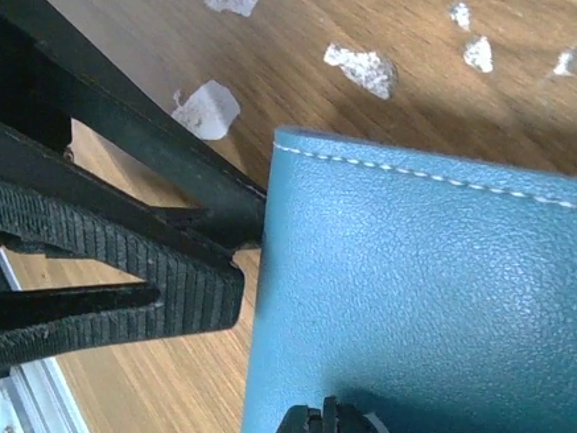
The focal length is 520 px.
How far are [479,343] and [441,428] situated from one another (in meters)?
0.016

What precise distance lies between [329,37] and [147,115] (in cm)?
4.2

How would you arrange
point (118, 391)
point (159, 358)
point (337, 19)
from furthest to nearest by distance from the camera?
point (118, 391) → point (159, 358) → point (337, 19)

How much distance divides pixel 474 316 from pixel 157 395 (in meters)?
0.133

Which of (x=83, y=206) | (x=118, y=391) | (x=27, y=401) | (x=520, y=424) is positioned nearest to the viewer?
(x=520, y=424)

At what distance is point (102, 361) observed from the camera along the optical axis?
0.203m

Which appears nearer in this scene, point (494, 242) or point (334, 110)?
point (494, 242)

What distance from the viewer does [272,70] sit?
124mm

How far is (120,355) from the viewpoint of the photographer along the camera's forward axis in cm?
19.1

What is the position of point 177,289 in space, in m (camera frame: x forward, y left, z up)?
(0.097, 0.021, -0.014)

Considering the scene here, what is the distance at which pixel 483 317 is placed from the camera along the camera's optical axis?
0.070 metres

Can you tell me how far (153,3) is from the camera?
0.159 metres

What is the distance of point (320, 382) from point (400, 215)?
0.036 metres

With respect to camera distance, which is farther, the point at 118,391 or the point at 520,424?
the point at 118,391

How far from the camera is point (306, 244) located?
0.296 ft

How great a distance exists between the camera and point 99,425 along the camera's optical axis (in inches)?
8.27

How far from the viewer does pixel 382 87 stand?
101 mm

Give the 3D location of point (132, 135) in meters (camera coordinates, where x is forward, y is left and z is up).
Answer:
(0.117, 0.034, 0.018)

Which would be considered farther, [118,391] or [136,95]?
[118,391]

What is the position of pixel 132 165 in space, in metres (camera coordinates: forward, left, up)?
(0.175, 0.051, 0.016)

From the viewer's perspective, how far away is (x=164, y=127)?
116 mm

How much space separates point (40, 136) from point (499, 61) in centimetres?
10.5

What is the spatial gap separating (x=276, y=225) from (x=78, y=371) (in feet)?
0.548
